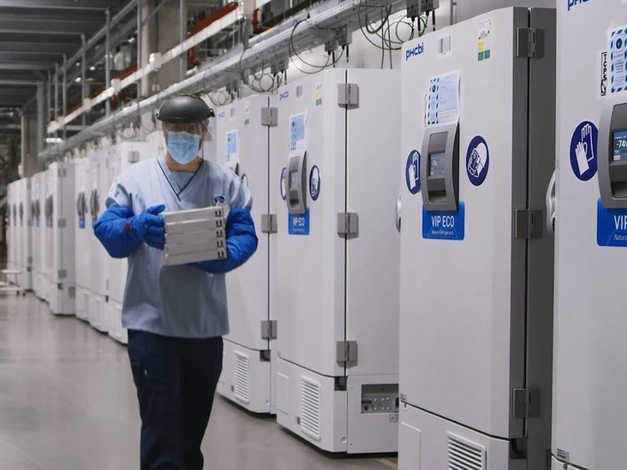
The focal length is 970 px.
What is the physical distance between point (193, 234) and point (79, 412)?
3.35 meters

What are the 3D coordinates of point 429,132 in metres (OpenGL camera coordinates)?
(0.48, 0.43, -4.01)

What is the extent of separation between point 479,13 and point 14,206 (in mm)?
15370

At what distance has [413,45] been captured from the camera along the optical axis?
13.7ft

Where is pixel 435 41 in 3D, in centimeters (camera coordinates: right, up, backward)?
(50, 79, -397)

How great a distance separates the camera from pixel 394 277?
16.4 feet

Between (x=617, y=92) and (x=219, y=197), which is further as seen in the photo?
(x=219, y=197)

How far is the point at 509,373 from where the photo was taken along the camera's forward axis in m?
3.60

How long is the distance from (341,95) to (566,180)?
2.10 meters

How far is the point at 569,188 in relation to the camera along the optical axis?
9.76 ft

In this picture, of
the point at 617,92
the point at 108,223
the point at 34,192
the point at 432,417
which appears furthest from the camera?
the point at 34,192

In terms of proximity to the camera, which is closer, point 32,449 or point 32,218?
point 32,449

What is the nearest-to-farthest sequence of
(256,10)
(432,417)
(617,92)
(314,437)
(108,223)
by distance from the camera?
1. (617,92)
2. (108,223)
3. (432,417)
4. (314,437)
5. (256,10)

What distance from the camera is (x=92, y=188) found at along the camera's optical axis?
1086cm

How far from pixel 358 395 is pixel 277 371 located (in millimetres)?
912

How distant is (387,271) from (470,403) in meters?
1.33

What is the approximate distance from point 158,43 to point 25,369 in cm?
469

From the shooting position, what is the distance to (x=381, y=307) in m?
4.99

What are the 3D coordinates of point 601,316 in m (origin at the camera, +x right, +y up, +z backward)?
(0.85, -0.24, -2.84)

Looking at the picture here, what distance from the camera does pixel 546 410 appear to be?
12.0 ft

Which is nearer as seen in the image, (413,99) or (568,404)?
(568,404)

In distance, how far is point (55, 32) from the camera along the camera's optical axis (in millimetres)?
13661

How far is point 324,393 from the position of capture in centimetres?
505
